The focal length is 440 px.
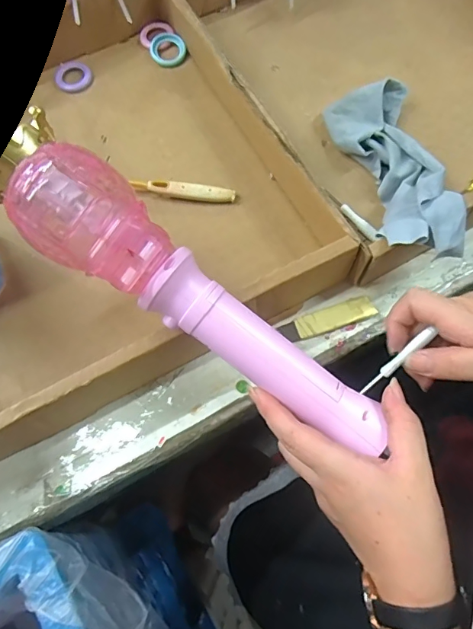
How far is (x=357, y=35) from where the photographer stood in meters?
0.478

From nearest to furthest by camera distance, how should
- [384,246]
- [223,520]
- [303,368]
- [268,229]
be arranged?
[303,368] → [384,246] → [268,229] → [223,520]

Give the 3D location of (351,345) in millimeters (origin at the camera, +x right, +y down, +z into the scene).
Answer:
(95, 26, 368)

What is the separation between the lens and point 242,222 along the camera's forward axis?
0.404 metres

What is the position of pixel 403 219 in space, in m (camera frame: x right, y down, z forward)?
(0.126, -0.072, 0.337)

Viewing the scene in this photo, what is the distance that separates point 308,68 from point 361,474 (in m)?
0.413

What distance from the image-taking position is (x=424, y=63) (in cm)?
45.9

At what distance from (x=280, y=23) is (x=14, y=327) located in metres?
0.422

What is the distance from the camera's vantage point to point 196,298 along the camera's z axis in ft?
0.938

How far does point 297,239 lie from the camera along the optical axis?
0.392 metres

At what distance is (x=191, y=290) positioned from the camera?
286mm

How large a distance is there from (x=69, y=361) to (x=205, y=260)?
142 mm

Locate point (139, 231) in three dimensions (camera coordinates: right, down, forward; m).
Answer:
(-0.058, -0.050, 0.266)

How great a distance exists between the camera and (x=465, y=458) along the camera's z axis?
1.145 feet

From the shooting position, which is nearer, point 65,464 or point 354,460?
point 354,460

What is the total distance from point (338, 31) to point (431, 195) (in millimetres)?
255

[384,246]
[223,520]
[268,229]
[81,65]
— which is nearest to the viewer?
[384,246]

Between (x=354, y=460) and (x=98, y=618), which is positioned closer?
(x=354, y=460)

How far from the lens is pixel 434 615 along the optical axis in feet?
0.789

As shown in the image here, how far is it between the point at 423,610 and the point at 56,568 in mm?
230

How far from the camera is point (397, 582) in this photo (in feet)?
0.815

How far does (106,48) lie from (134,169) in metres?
0.161
